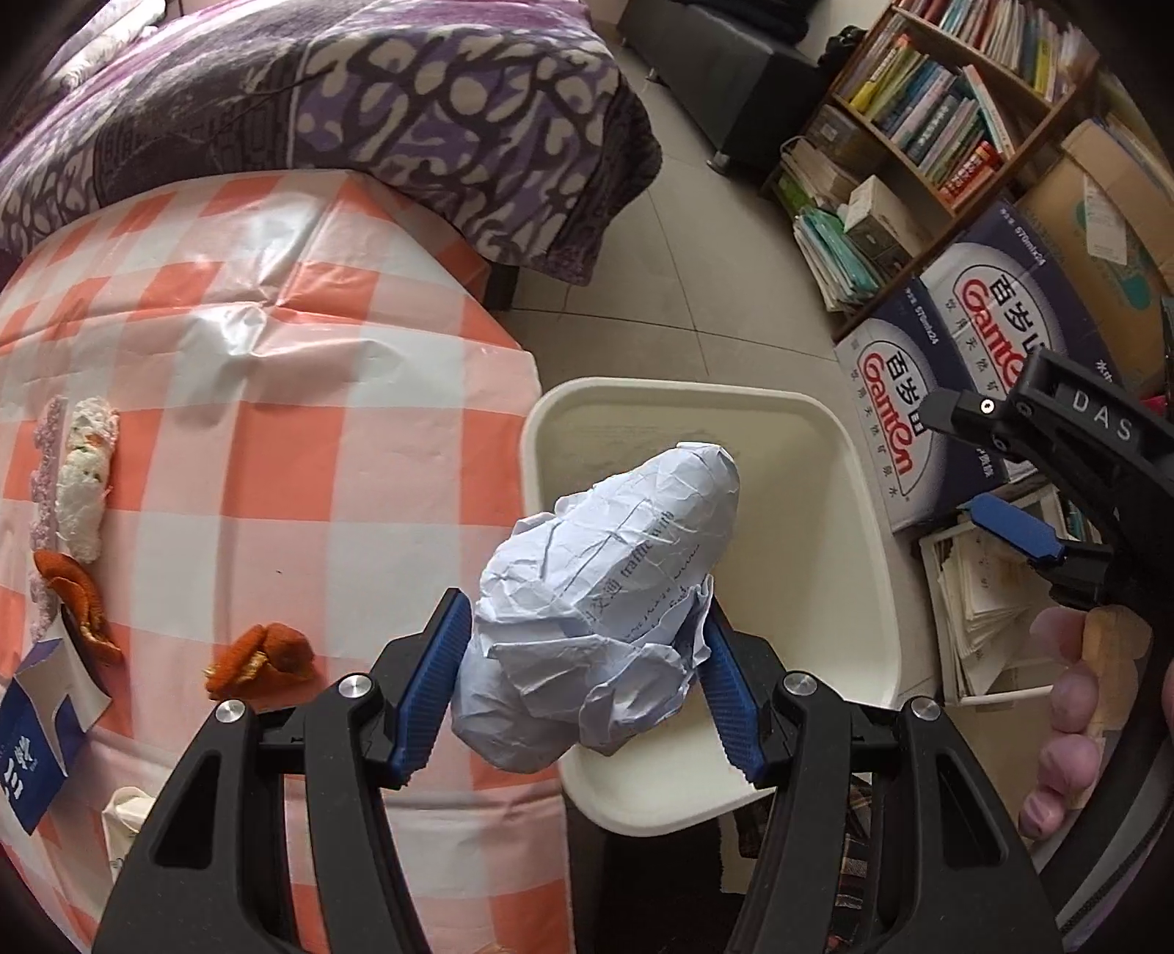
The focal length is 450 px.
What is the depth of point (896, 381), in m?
0.60
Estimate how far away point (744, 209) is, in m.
0.85
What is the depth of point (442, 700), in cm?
8.7
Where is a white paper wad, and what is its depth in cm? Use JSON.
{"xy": [585, 650], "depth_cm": 8.5}
